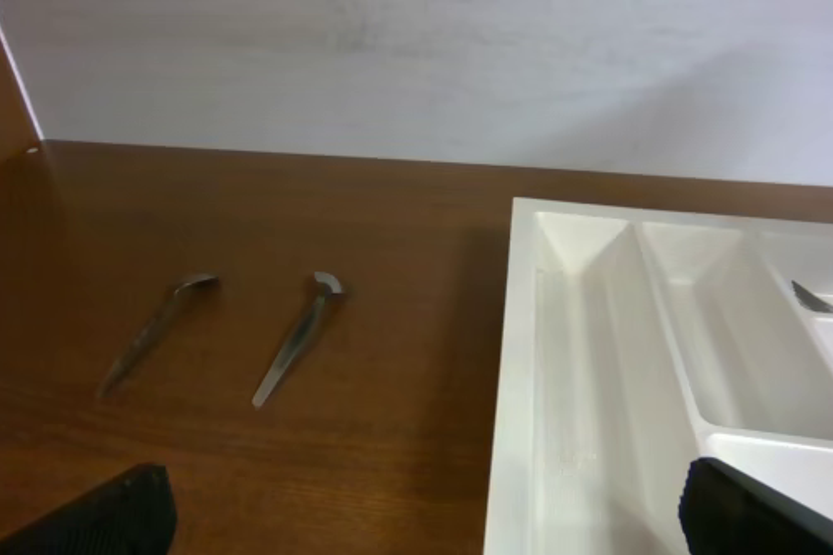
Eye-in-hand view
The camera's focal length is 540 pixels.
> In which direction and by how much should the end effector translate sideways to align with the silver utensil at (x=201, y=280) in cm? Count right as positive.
-18
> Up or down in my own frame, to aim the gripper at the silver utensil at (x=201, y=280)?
down
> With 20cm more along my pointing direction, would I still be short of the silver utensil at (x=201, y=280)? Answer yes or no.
yes
